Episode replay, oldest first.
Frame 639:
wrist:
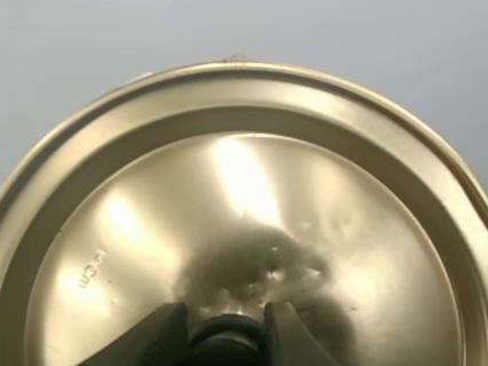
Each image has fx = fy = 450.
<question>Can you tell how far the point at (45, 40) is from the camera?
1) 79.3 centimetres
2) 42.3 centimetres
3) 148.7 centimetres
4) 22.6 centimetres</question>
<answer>2)</answer>
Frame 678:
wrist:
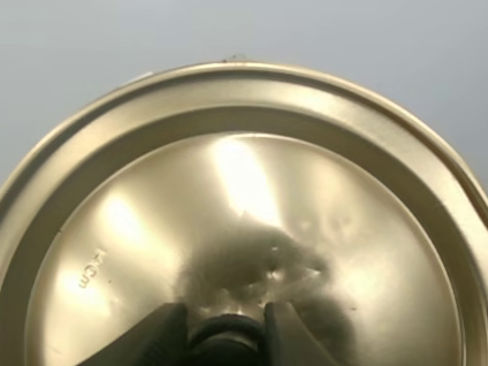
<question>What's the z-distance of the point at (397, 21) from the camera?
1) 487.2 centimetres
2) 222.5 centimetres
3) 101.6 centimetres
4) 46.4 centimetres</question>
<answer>4)</answer>
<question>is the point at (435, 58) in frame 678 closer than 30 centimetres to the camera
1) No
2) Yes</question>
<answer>1)</answer>
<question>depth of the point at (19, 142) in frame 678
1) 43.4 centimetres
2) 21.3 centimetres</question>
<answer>1)</answer>
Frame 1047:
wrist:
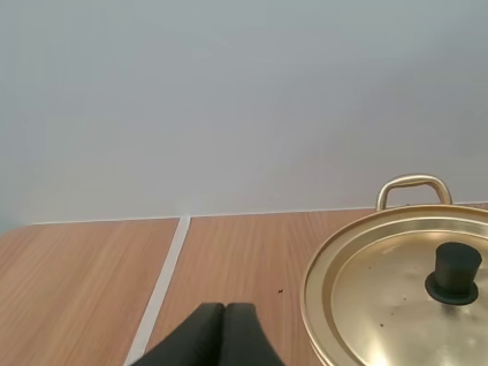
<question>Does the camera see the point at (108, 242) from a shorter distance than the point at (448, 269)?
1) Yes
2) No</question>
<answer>2)</answer>
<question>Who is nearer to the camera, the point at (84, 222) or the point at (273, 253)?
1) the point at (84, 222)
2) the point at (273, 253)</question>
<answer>2)</answer>
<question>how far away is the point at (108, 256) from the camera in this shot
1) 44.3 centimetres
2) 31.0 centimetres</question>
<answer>1)</answer>
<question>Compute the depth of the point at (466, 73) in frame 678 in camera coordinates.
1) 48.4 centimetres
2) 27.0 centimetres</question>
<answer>1)</answer>
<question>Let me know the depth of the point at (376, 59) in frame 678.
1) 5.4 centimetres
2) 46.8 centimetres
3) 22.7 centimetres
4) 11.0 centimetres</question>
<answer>2)</answer>
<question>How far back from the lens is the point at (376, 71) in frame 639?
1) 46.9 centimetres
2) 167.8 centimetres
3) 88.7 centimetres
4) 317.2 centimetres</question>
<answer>1)</answer>
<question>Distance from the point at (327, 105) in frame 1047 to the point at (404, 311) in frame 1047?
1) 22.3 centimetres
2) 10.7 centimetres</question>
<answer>1)</answer>
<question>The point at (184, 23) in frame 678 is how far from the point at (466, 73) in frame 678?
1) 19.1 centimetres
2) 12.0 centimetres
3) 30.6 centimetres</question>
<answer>3)</answer>
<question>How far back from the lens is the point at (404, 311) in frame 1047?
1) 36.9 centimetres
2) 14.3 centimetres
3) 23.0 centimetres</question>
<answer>3)</answer>
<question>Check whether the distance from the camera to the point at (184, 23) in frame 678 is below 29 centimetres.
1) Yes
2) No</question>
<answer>2)</answer>
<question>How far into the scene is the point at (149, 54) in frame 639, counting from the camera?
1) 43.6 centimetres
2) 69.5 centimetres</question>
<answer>1)</answer>
